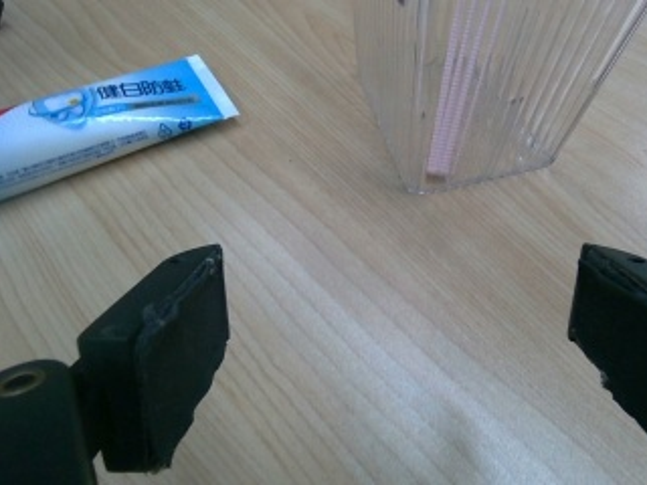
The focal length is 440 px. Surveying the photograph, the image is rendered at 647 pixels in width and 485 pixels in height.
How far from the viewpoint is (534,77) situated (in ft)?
0.514

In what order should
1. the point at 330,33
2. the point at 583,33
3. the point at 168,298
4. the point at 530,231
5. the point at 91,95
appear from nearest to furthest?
1. the point at 168,298
2. the point at 583,33
3. the point at 530,231
4. the point at 91,95
5. the point at 330,33

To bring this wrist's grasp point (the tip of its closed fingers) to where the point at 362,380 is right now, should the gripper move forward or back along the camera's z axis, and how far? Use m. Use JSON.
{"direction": "forward", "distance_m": 0.054}

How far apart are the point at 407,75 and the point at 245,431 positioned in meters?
0.148

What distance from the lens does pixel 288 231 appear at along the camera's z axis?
8.03 inches

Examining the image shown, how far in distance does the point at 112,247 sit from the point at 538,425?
0.633ft

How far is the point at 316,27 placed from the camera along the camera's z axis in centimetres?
28.8

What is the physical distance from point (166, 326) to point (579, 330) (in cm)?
7.6

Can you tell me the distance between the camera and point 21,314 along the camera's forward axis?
194mm

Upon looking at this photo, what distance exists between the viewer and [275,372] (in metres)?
0.170

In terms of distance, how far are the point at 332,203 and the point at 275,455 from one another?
11.1 cm

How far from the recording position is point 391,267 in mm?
189

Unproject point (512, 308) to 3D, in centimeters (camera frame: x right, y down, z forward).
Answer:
(7.8, 2.7, 17.4)

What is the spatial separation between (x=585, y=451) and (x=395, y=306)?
0.277ft

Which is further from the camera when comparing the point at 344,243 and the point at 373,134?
the point at 373,134

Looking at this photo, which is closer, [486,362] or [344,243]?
[486,362]

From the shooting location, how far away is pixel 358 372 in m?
0.167

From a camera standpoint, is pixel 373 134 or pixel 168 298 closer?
pixel 168 298

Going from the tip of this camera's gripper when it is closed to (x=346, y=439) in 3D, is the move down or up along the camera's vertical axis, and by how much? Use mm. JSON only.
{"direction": "down", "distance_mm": 61}

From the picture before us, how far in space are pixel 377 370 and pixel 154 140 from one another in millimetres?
160

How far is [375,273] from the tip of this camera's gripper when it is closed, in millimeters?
77

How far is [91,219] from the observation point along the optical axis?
21.8 centimetres

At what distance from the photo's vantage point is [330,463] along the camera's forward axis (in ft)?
0.496

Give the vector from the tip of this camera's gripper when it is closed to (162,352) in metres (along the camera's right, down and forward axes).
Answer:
(-0.042, 0.008, -0.044)

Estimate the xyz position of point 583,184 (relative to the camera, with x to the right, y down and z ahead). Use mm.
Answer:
(127, -28, 204)

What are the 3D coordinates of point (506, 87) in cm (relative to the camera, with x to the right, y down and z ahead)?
(6.8, -5.8, 15.8)

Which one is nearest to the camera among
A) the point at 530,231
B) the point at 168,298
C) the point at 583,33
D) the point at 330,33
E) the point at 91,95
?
the point at 168,298
